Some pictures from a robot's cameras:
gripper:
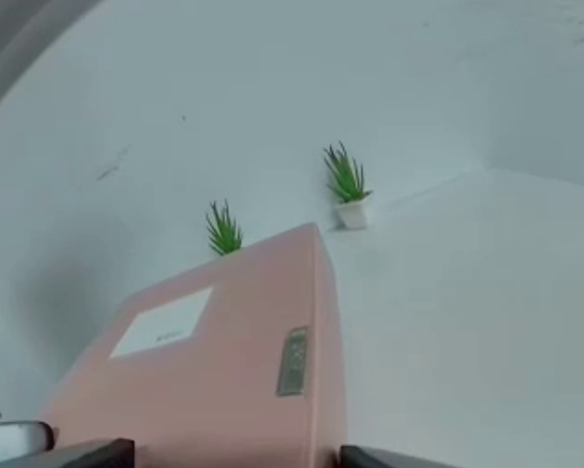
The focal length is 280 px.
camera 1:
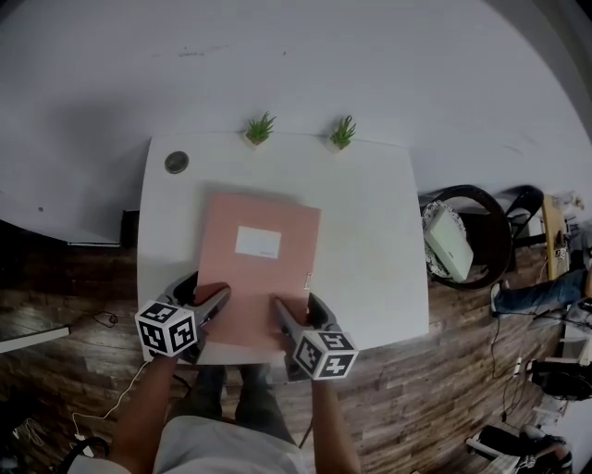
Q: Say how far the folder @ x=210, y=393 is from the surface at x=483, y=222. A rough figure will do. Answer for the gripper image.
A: roughly 15 in
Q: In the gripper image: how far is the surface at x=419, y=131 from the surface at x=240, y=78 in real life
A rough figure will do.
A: roughly 12 in
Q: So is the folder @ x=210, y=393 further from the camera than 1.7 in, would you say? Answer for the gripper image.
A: yes
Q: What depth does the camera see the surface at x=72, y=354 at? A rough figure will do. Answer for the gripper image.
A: roughly 21 in
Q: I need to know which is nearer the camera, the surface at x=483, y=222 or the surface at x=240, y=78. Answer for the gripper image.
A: the surface at x=483, y=222
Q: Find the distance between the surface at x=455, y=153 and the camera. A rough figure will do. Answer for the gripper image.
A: roughly 19 in
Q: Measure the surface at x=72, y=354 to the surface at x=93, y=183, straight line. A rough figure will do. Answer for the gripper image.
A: roughly 18 in
